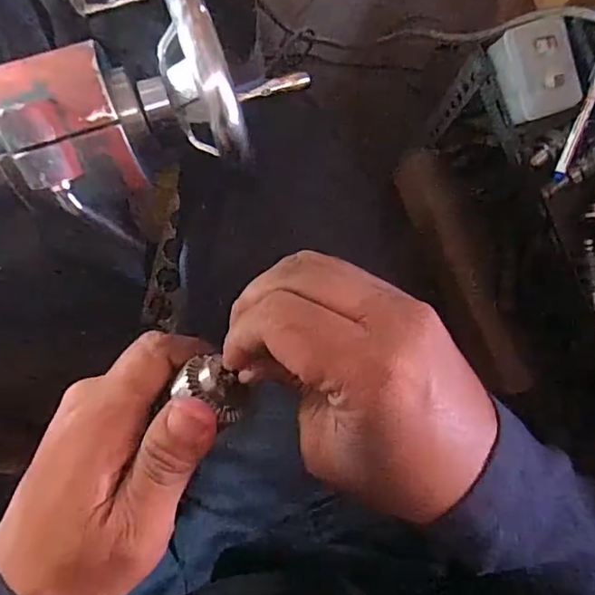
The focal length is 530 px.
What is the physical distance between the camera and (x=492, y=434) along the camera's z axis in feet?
0.682

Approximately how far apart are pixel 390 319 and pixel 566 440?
0.653 meters

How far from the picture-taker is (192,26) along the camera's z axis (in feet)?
0.864

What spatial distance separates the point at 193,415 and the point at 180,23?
18.8 centimetres

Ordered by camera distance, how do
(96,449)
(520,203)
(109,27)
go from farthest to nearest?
1. (520,203)
2. (109,27)
3. (96,449)

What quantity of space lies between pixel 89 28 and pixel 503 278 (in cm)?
58.7

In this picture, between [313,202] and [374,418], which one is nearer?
[374,418]

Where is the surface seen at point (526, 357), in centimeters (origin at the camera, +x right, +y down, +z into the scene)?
(33.1, 8.6, 74.3)

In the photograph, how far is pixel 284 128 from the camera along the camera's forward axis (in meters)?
1.149

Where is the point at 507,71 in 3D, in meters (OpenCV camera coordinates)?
(0.210, -0.225, 0.521)

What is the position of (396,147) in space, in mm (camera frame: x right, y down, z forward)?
(210, -317, 1116)

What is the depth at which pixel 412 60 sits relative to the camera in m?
1.050

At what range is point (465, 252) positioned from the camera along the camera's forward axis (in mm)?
761

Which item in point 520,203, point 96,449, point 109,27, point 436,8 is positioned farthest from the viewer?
point 436,8

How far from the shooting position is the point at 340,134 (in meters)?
1.146

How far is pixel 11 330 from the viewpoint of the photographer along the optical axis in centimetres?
50.1

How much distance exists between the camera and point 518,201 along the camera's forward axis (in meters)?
0.731

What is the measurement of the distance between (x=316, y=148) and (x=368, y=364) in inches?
41.25

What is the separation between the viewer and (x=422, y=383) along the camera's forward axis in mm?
182

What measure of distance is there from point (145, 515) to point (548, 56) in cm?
53.6

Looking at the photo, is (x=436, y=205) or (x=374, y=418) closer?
(x=374, y=418)

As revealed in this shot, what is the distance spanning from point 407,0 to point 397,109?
21.3 centimetres
